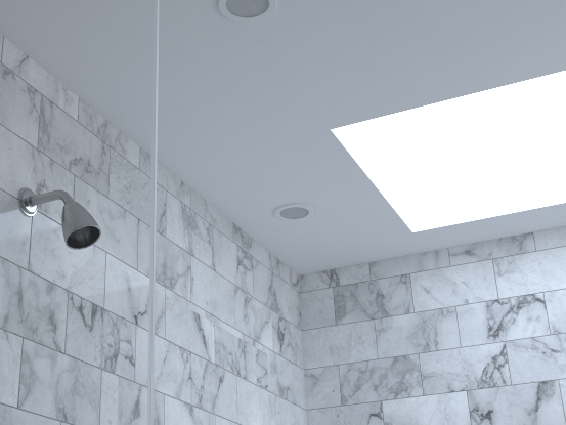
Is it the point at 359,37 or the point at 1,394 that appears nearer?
the point at 1,394

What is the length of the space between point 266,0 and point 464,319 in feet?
7.73

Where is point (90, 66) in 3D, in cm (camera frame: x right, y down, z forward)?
(-125, -95, 582)

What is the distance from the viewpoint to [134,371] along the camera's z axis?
5.05 meters

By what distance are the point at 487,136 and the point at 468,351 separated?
1.51 metres

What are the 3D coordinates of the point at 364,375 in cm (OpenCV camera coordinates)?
(52, 104, 584)

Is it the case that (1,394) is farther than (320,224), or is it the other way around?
(320,224)

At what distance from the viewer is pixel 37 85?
577 centimetres

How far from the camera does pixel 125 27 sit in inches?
227

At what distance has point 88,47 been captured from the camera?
581 cm

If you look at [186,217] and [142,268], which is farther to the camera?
[186,217]

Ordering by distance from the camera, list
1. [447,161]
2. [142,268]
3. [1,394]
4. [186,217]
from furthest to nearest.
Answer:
[447,161] > [186,217] > [142,268] > [1,394]

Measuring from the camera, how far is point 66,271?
5.20 metres

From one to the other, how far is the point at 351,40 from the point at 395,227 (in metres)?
1.30

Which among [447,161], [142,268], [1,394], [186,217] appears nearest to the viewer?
[1,394]

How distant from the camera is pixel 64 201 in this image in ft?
17.3

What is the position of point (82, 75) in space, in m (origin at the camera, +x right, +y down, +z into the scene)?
(-1.31, -0.89, 5.84)

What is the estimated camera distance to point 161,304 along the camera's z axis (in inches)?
213

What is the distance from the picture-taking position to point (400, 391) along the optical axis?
18.7 feet

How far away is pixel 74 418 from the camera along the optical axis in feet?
15.4

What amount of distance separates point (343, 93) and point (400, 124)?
10.00ft

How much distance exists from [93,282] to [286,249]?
1524mm

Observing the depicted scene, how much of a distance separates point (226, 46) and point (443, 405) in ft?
8.46
